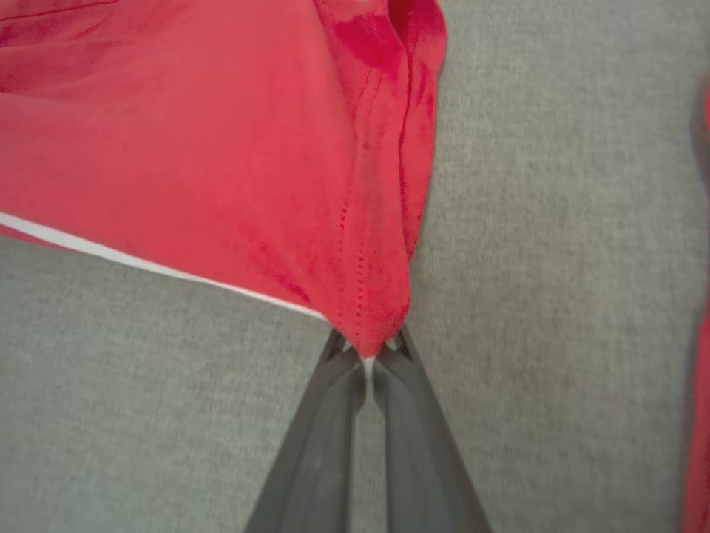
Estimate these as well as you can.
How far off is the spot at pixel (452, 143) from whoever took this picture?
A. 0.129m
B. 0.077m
A. 0.129m
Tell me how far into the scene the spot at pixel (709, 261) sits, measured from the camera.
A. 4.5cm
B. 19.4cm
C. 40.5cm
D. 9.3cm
D. 9.3cm
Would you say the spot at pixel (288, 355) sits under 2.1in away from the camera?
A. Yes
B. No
B. No
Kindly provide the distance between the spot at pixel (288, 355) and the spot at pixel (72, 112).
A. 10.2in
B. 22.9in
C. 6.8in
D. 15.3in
C. 6.8in
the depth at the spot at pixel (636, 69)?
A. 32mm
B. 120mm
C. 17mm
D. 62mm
B. 120mm
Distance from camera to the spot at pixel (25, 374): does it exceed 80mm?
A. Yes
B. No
A. Yes
